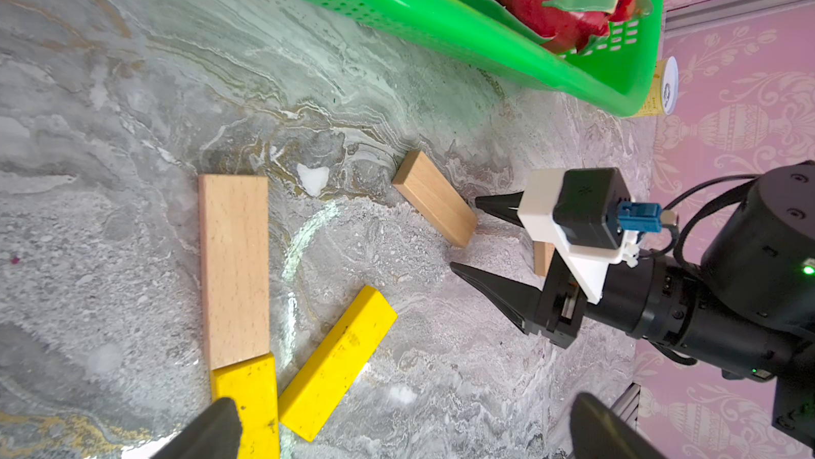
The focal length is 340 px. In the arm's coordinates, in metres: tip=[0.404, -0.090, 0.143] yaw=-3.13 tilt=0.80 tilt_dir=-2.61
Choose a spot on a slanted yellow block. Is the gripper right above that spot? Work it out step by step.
Slanted yellow block: pixel (338, 361)
Spot straight below the gripper: (261, 300)
Offset right in the picture ≈ 0.045 m
Offset up in the picture ≈ -0.048 m
Picture right, in the arm's axes = (cos(yaw), sin(yaw)) = (cos(-3.13), sin(-3.13)) = (-1.000, -0.012)
Picture up, in the arm's axes = (-sin(yaw), cos(yaw)) = (0.012, -1.000)
Move = offset right * picture right + offset up * picture up = 0.045 * (-1.000, -0.012) + (-0.048) * (0.012, -1.000) = (-0.046, 0.047) m
Target = tip + move = (0.404, -0.090) + (-0.046, 0.047) = (0.358, -0.043) m
Length of the move = sqrt((-0.046)^2 + 0.047^2) = 0.066 m
Lined up (within 0.02 m)? 0.066 >= 0.02, so no
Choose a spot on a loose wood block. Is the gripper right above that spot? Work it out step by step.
Loose wood block: pixel (433, 196)
Spot straight below the gripper: (261, 300)
Offset right in the picture ≈ 0.130 m
Offset up in the picture ≈ 0.047 m
Picture right, in the arm's axes = (cos(yaw), sin(yaw)) = (cos(-3.13), sin(-3.13)) = (-1.000, -0.012)
Picture up, in the arm's axes = (-sin(yaw), cos(yaw)) = (0.012, -1.000)
Move = offset right * picture right + offset up * picture up = 0.130 * (-1.000, -0.012) + 0.047 * (0.012, -1.000) = (-0.129, -0.049) m
Target = tip + move = (0.404, -0.090) + (-0.129, -0.049) = (0.275, -0.139) m
Length of the move = sqrt((-0.129)^2 + (-0.049)^2) = 0.138 m
Lined up (within 0.02 m)? 0.138 >= 0.02, so no
